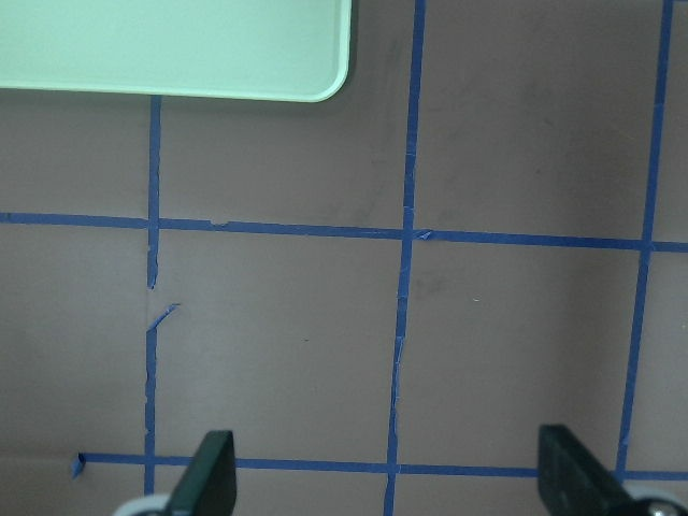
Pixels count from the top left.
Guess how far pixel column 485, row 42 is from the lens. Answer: Depth: 46.4 cm.
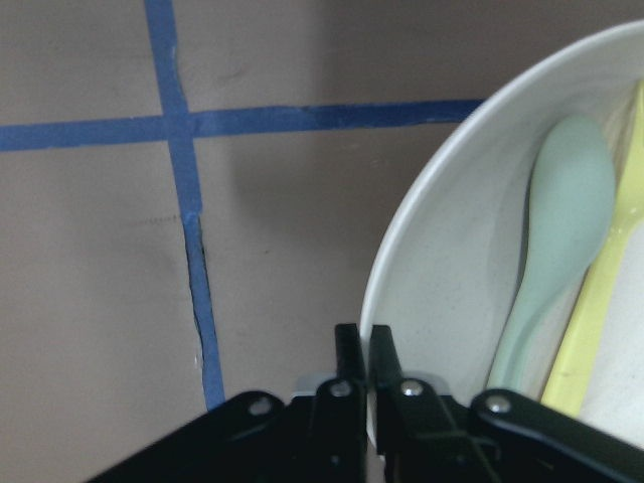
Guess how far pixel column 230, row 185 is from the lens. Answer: Depth: 19.7 cm.
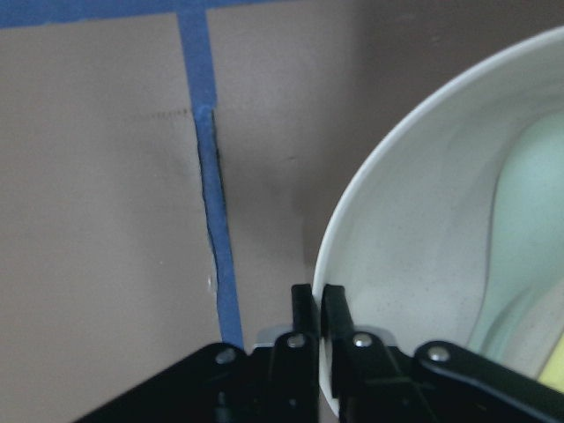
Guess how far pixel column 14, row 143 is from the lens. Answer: Depth: 15.8 cm.
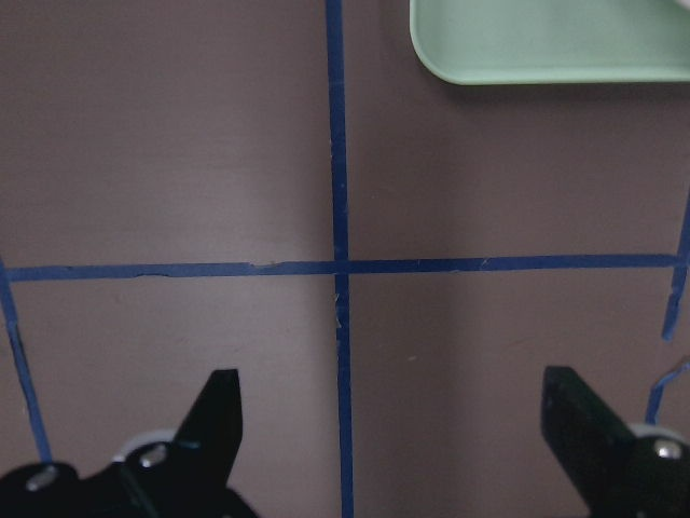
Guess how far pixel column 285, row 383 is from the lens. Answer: Depth: 35.4 cm.
